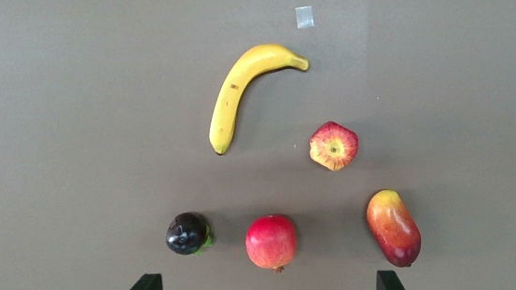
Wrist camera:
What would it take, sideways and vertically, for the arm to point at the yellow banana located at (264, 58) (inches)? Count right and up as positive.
(-1.3, 5.9)

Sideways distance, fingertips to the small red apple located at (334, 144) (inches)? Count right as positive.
2.5

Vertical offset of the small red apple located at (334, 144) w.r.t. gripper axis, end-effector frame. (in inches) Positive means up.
1.3

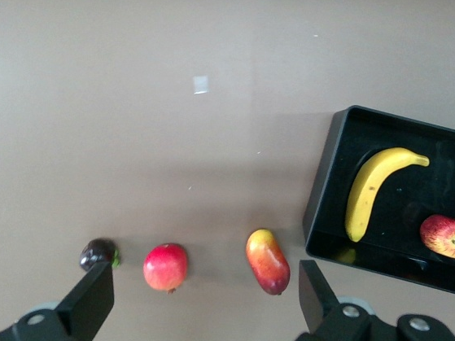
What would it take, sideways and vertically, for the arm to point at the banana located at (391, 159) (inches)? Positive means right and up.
(10.9, 0.5)

